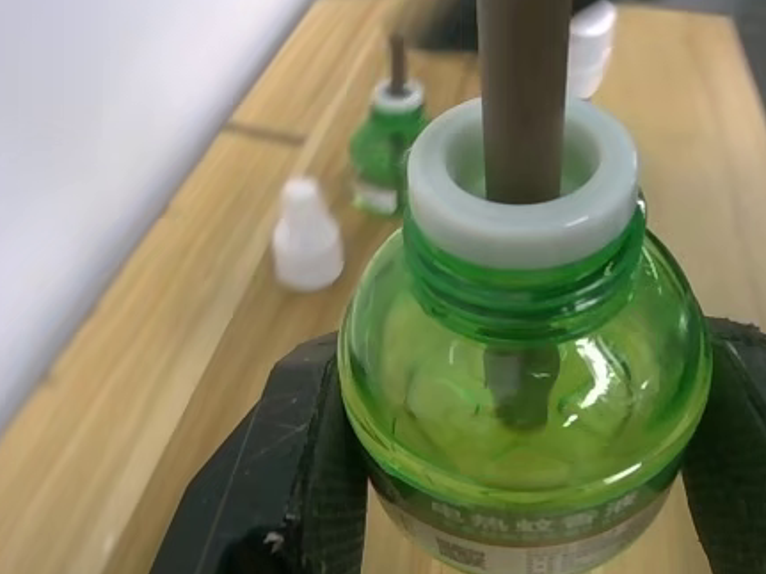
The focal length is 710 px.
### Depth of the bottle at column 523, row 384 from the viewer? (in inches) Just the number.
3

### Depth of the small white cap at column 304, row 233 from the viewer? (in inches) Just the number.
11

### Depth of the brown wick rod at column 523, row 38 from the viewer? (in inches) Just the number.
2

